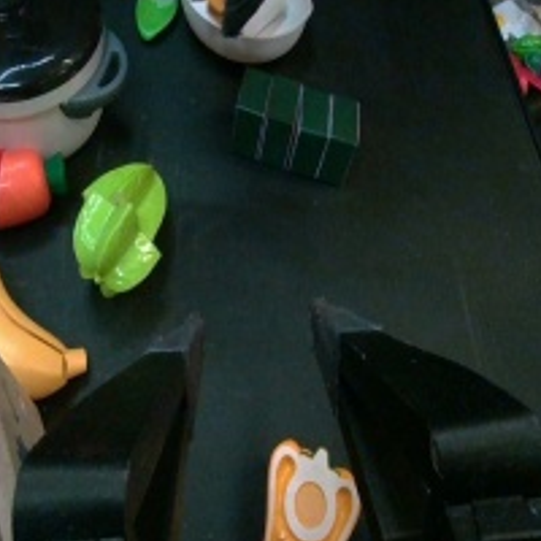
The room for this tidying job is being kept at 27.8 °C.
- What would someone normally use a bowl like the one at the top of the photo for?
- A bowl is normally used for holding or serving food.
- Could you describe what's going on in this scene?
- Two black gripper fingers reach over a dark surface scattered with colorful toy-like items. There is a bright green ridged piece, a dark green block with pale lines, a yellow-orange banana shape and a flat orange and white piece. A light-colored pot and a white bowl with a few things inside sit toward the far side.
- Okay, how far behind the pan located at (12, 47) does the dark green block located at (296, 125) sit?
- Approximately 6.9cm.
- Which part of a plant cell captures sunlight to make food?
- The chloroplast.
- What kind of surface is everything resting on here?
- A dark, smooth, flat surface.
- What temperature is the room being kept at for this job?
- The room is being kept at 27.8 °C.
